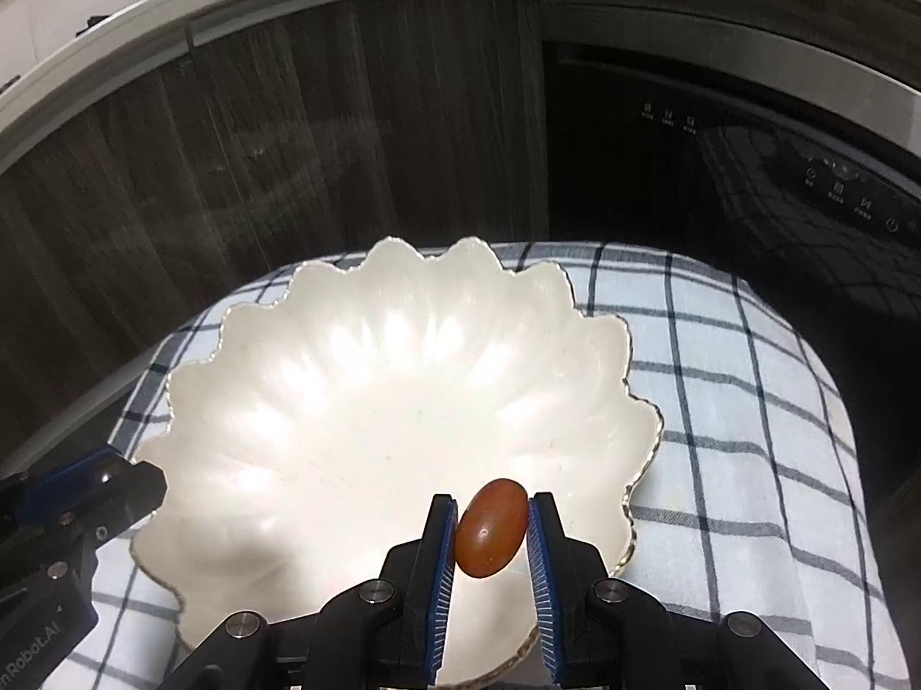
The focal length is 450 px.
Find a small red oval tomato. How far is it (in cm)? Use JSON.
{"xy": [490, 529], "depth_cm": 10.9}
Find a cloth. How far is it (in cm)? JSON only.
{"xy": [739, 431], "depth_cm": 24.8}
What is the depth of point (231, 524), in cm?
22.4
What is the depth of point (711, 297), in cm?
32.6
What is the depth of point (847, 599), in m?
0.162
